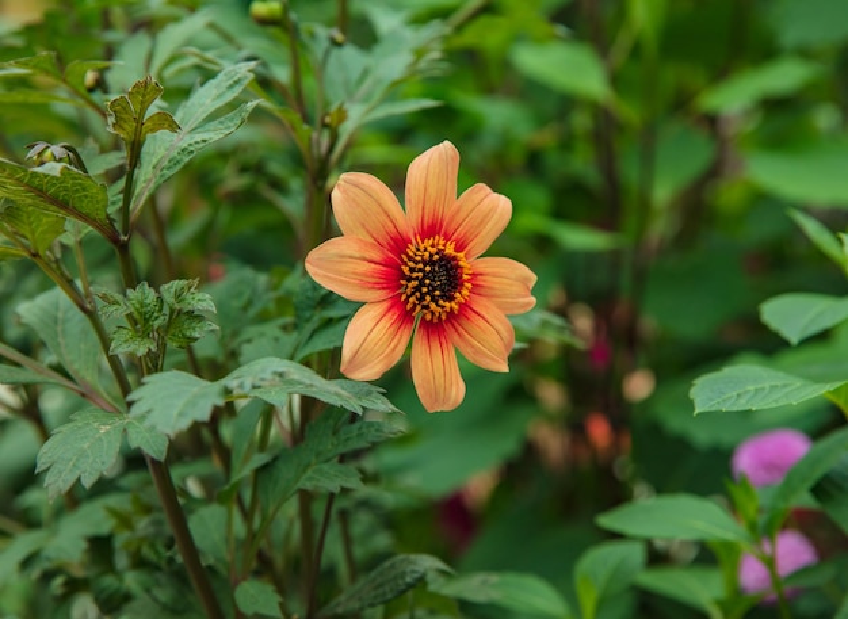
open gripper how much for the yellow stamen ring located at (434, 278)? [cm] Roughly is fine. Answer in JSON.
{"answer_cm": 2}
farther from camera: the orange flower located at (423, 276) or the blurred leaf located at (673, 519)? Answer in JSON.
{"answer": "blurred leaf"}
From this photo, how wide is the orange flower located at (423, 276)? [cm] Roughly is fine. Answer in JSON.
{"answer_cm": 6}
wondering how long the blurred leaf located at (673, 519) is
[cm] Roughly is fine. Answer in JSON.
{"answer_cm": 5}
